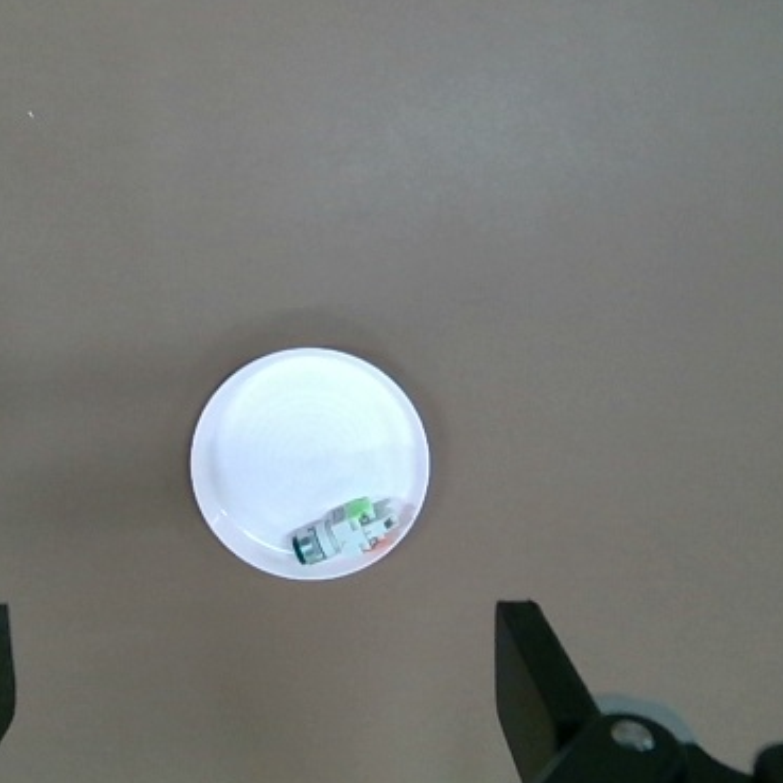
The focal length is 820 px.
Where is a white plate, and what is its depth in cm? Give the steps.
Position in the image: (306, 433)
Opposite edges: (192, 463), (427, 463)
Size in the image = 427 - 192 = 235 px
Physical size ≈ 18.3 cm
Depth = focal length × physical size / size in the image = 820 × 18.3 / 235 = 63.9 cm
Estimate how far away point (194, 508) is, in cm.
65.7
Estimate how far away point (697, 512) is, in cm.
64.8
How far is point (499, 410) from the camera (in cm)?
64.2
